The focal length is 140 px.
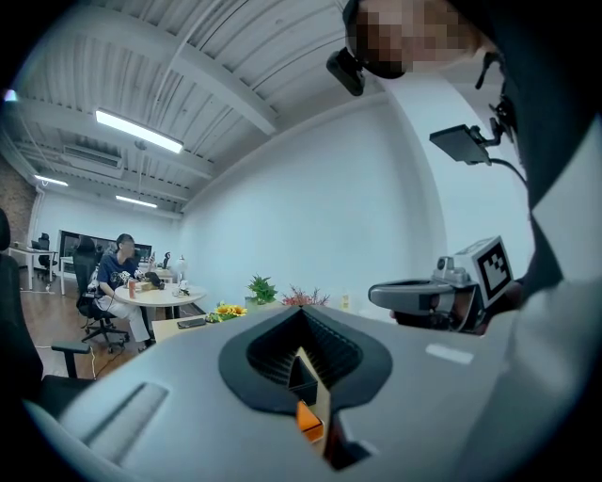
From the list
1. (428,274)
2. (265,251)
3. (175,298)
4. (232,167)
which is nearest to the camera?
(428,274)

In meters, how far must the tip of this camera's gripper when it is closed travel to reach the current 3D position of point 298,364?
0.420

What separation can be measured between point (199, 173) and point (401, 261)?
341.7cm

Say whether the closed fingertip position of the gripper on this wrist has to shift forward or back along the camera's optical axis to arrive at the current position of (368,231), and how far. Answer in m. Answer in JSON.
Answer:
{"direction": "forward", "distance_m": 0.903}

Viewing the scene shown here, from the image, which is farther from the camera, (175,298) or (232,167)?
(232,167)

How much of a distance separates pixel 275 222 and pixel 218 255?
4.270 feet

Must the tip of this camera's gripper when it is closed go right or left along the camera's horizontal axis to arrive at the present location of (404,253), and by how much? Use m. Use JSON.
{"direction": "right", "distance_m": 0.713}

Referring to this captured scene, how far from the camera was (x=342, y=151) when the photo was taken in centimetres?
121.2

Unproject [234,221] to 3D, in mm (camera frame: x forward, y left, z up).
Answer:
(1989, 982, 248)

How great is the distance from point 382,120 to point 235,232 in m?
2.213

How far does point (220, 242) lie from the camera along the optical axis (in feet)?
7.014

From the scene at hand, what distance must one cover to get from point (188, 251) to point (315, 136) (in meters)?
3.657

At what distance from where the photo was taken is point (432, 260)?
73.5cm

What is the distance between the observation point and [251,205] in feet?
5.955

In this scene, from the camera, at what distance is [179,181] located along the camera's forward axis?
291.3 cm

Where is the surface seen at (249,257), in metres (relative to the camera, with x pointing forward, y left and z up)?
(1.699, 0.635, -0.239)

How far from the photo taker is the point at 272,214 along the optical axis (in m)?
1.585

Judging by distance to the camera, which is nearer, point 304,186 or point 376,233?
point 376,233

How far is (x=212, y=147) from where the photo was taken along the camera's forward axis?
2095mm

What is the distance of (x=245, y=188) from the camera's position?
1.952 meters

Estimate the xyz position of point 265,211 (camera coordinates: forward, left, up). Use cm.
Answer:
(164.8, 41.8, 32.3)

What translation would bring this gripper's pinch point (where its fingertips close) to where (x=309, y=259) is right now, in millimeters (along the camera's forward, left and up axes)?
(1139, -74, -134)

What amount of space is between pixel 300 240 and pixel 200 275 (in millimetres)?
2417

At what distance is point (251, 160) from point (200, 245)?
1.980 meters

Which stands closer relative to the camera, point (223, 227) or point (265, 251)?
point (265, 251)

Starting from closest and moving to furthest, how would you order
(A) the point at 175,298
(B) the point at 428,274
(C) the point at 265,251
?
(B) the point at 428,274 → (A) the point at 175,298 → (C) the point at 265,251

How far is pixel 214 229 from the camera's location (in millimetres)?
2309
